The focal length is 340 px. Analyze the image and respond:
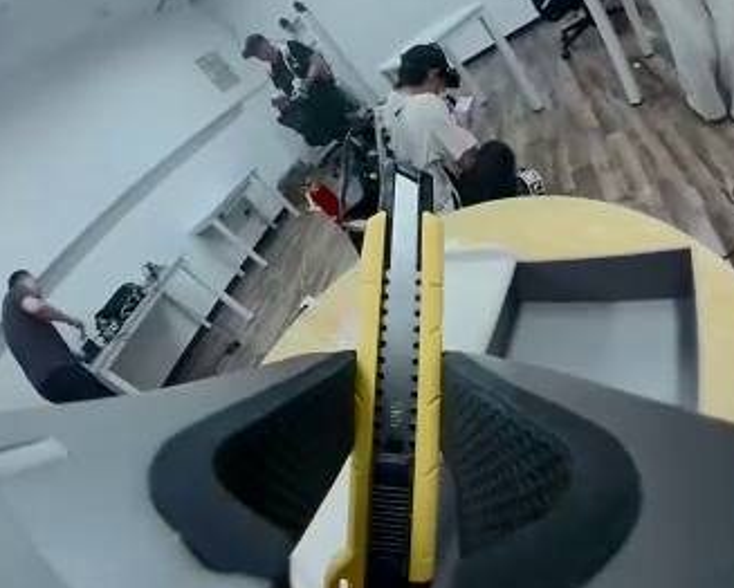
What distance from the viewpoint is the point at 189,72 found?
2909mm

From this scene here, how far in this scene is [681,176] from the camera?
0.77 m

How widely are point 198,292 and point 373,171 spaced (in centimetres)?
256.2

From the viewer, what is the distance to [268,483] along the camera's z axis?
3.50 inches

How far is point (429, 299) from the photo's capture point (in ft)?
0.39

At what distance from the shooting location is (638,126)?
38.17 inches

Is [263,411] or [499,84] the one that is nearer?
[263,411]

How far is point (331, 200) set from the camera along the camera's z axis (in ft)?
6.87

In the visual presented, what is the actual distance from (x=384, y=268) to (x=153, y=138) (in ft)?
11.69

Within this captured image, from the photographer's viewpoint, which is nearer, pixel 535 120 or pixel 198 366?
pixel 535 120

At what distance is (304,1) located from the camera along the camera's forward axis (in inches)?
106.40

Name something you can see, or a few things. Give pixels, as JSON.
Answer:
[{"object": "box", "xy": [595, 283]}]

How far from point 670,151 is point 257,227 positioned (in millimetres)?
3544

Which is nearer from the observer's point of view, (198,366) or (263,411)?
(263,411)

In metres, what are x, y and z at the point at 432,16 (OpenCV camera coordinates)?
(0.594, -2.622, 2.478)

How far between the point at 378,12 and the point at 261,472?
3.76 m

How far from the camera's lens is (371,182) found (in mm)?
1128

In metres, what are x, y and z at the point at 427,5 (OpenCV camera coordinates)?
(0.539, -2.699, 2.403)
